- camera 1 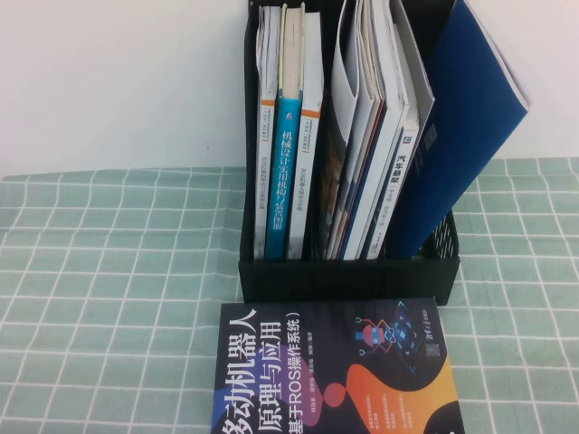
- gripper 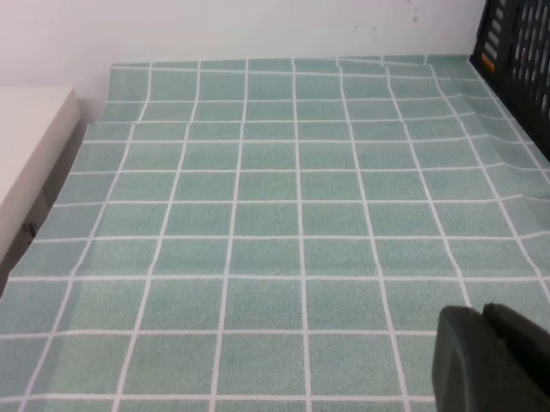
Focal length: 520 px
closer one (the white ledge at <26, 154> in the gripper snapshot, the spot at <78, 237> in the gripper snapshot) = The spot at <78, 237> in the gripper snapshot.
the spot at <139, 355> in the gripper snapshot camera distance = 0.305 metres.
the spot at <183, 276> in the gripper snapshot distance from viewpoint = 0.352 metres.
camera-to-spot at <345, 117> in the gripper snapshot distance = 0.511 metres.
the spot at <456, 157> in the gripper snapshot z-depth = 0.458 metres.
